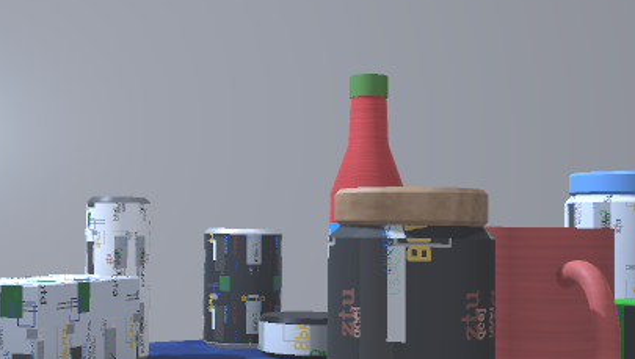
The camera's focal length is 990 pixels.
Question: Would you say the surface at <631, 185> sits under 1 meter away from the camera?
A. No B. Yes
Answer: B

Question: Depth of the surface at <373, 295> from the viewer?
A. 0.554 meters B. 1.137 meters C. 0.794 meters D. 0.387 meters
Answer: D

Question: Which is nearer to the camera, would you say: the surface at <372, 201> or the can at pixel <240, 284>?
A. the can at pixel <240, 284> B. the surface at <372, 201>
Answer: B

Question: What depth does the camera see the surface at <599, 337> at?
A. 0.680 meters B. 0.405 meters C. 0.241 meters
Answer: B

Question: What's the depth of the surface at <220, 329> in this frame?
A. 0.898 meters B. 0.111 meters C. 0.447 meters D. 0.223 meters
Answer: A

